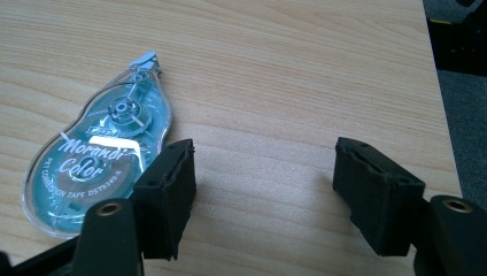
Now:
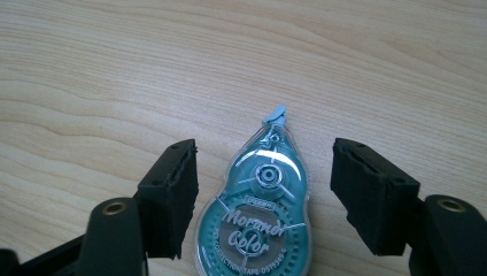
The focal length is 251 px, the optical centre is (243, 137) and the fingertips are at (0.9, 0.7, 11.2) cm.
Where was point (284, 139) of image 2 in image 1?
[148, 79]
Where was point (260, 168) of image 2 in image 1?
[113, 102]
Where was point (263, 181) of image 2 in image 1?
[114, 112]
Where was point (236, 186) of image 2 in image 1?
[85, 121]
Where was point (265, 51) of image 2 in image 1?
[155, 16]
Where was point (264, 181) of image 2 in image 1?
[116, 112]
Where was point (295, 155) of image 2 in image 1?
[160, 95]
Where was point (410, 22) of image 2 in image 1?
out of view
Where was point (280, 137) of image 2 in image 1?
[144, 77]
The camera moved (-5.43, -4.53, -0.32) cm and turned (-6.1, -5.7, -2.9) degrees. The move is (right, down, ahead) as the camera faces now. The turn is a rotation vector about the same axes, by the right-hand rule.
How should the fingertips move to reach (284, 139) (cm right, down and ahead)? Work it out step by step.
In image 1: (148, 79)
Lens distortion: small
With the camera's turn undone = (148, 79) rotated by (6.1, 5.7, 2.9) degrees = (177, 48)
Disparity in x = 177 - 284 = -107 px
Pixels from centre = 177 - 243 = -66 px
Depth = (focal length * move right - pixels from centre * move ahead) / disparity = (251 * (-5.43) - (-66) * (-0.32)) / (-107) = (-1362.93 - 21.12) / (-107) = -1384.05 / (-107) = 12.9 cm
Right of the camera = (x - centre x) * depth / focal length = (284 - 243) * 12.9 / 251 = 2.1 cm
Down from the camera = (y - centre y) * depth / focal length = (139 - 137) * 12.9 / 251 = 0.1 cm
Offset = (right, down, depth) - fingertips = (2.1, 0.1, 12.9) - (0.9, 0.7, 11.2) = (1.2, -0.6, 1.7) cm
Is that point where the fingertips would close? no
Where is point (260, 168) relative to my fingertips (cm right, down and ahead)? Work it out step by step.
In image 1: (113, 102)
Lens distortion: small
With the camera's turn undone = (113, 102) rotated by (6.1, 5.7, 2.9) degrees = (143, 71)
Disparity in x = 143 - 260 = -117 px
Pixels from centre = 143 - 243 = -100 px
Depth = (focal length * move right - pixels from centre * move ahead) / disparity = (251 * (-5.43) - (-100) * (-0.32)) / (-117) = (-1362.93 - 32) / (-117) = -1394.93 / (-117) = 11.9 cm
Right of the camera = (x - centre x) * depth / focal length = (260 - 243) * 11.9 / 251 = 0.8 cm
Down from the camera = (y - centre y) * depth / focal length = (168 - 137) * 11.9 / 251 = 1.5 cm
Offset = (right, down, depth) - fingertips = (0.8, 1.5, 11.9) - (0.9, 0.7, 11.2) = (-0.1, 0.8, 0.7) cm
Is that point where the fingertips would close? yes
